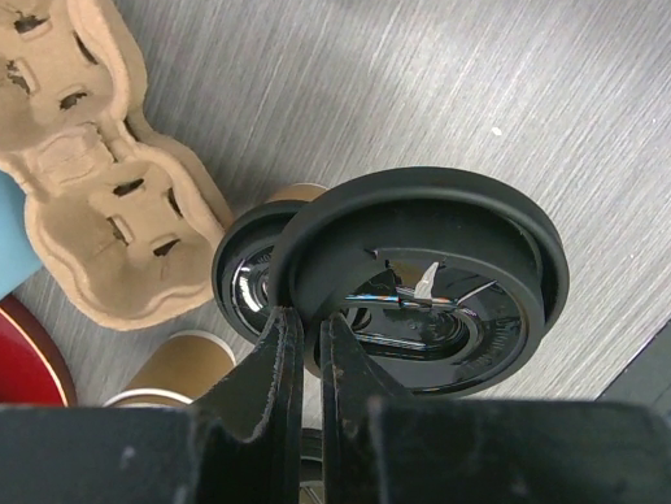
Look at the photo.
Measured from the camera, the farther of pixel (502, 255) and pixel (293, 34) is pixel (293, 34).
Measured from the camera, pixel (144, 155) is 26.8 cm away.
The range from the camera to pixel (548, 170) is 33.7 cm.
Seen from the camera, pixel (364, 194) lies at a depth of 12.7 cm.
The real-world distance between pixel (548, 170) and pixel (576, 392) is approximately 18.8 cm.
